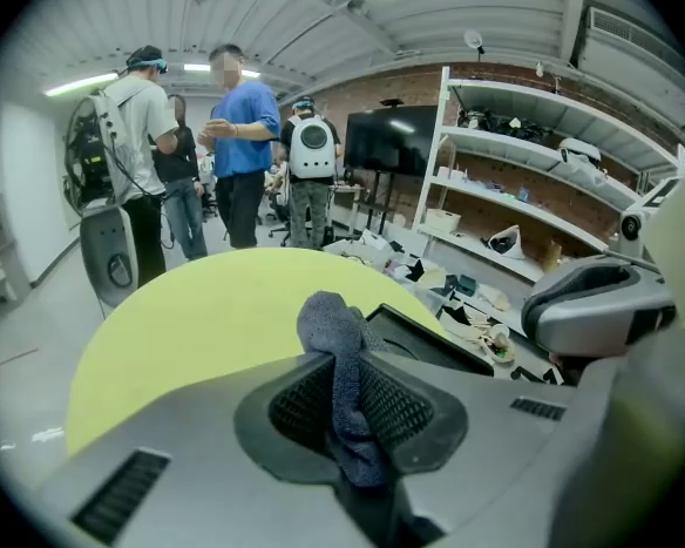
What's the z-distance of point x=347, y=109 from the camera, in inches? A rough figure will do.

91 inches.

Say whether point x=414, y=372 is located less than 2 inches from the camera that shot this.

No.

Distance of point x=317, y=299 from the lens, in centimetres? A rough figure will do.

11 centimetres.

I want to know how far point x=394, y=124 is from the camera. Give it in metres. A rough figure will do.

1.52 metres.

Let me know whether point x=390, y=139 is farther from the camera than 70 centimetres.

Yes.

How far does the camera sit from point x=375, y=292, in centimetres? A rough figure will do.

37 centimetres.

